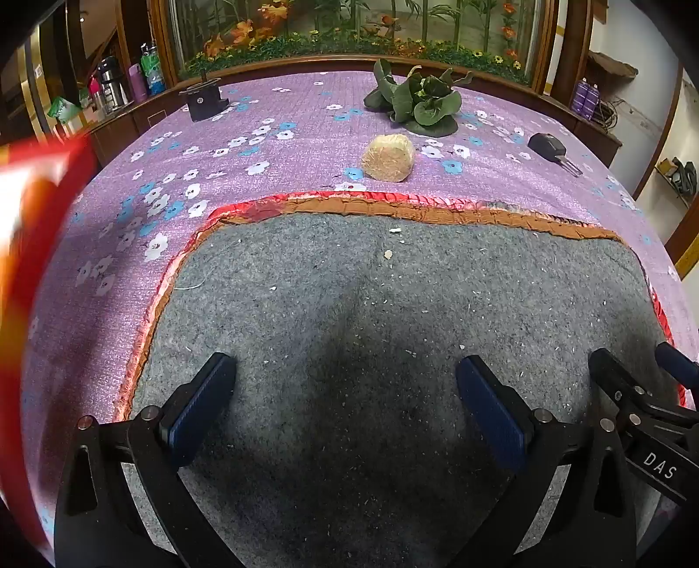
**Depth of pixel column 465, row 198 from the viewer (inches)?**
7 in or so.

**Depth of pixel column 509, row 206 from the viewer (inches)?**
7 in or so.

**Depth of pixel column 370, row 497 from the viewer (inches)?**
3 in or so.

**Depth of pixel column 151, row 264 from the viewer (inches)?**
6 in or so.

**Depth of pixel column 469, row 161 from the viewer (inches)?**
9 in or so.

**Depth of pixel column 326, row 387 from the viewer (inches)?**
4 in or so.

